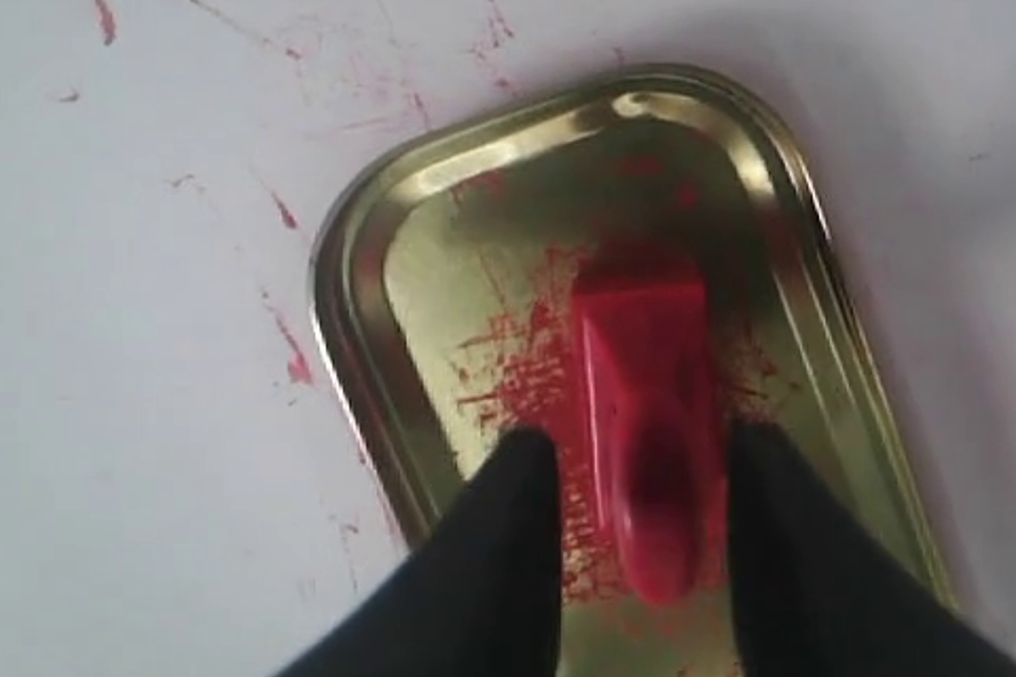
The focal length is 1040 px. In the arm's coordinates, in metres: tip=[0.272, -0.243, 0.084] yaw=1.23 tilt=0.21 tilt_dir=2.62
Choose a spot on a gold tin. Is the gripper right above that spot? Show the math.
Gold tin: at (449, 257)
Going straight down, the gripper lands at: (634, 450)
Offset right in the image ~ -0.029 m
Offset up in the image ~ 0.017 m
Image right, in the arm's axes = (cos(yaw), sin(yaw)) = (cos(1.23), sin(1.23)) = (0.334, 0.942)
Image up, in the arm's axes = (-sin(yaw), cos(yaw)) = (-0.942, 0.334)
Move = offset right * image right + offset up * image up = -0.029 * (0.334, 0.942) + 0.017 * (-0.942, 0.334) = (-0.026, -0.022) m
Goal = tip + move = (0.272, -0.243) + (-0.026, -0.022) = (0.246, -0.265) m
Distance to move = sqrt((-0.026)**2 + (-0.022)**2) = 0.034 m
Lined up (within 0.02 m)? 0.034 >= 0.02, so no
